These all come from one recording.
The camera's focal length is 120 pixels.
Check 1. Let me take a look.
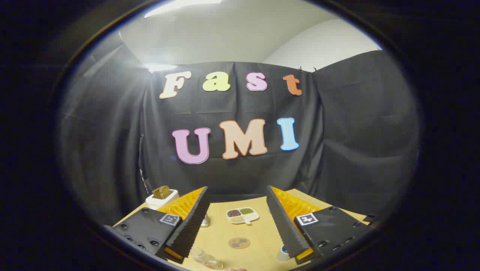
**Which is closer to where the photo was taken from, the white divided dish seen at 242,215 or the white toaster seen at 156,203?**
I'd say the white toaster.

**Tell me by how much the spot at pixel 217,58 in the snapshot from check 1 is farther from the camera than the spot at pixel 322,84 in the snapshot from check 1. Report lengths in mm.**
Looks like 957 mm.

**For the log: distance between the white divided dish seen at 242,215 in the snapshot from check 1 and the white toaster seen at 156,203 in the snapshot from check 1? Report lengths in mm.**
About 406 mm apart.

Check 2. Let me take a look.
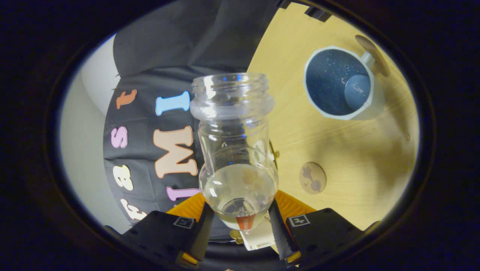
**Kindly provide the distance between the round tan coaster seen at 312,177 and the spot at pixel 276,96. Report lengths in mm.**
Roughly 299 mm in a straight line.

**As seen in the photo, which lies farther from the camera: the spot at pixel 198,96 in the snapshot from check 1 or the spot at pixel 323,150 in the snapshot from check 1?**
The spot at pixel 323,150 in the snapshot from check 1 is farther.

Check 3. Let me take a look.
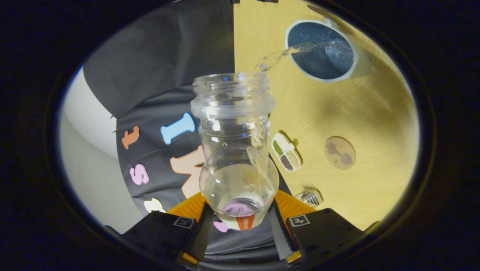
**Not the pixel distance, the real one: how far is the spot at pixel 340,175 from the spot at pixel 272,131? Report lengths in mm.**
309 mm

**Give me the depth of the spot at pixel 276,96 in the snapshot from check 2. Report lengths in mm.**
Looks like 374 mm.

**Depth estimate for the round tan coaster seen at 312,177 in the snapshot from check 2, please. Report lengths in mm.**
247 mm.

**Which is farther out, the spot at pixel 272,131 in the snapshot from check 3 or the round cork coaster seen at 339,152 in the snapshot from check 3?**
I think the spot at pixel 272,131 in the snapshot from check 3.

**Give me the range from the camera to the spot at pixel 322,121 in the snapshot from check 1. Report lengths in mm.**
It's roughly 1115 mm from the lens.

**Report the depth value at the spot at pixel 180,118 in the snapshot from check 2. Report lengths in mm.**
It's about 755 mm away.

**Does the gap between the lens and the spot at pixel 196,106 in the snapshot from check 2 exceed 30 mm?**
yep

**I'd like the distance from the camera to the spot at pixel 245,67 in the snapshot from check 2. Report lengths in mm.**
It's 907 mm away.

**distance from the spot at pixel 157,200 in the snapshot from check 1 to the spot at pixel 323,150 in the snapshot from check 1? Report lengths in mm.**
It's about 1395 mm.

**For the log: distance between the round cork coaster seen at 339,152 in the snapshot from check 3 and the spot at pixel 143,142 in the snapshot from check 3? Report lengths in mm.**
Close to 1279 mm.

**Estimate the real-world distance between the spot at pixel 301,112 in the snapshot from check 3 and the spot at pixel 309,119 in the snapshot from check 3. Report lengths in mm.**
Close to 29 mm.

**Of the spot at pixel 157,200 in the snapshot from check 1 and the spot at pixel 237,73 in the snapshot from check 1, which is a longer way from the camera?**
the spot at pixel 237,73 in the snapshot from check 1

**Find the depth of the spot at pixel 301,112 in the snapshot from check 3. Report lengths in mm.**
271 mm or so.

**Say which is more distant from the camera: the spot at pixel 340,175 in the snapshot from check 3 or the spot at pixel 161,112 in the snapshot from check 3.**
The spot at pixel 161,112 in the snapshot from check 3 is the farther one.

